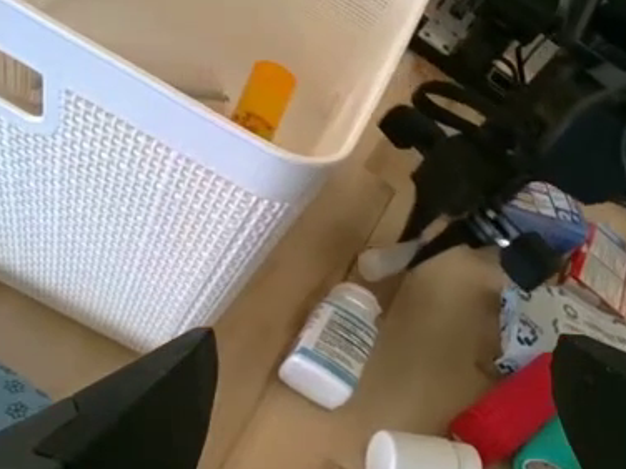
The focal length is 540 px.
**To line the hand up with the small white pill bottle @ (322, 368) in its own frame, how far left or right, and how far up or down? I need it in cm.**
2.0cm left; 12.2cm down

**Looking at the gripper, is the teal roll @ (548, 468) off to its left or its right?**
Right

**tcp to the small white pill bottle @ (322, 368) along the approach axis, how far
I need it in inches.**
Around 7.6in

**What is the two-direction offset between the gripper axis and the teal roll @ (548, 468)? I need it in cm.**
14.0cm right; 21.5cm down

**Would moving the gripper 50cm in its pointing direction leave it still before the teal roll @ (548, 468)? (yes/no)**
No

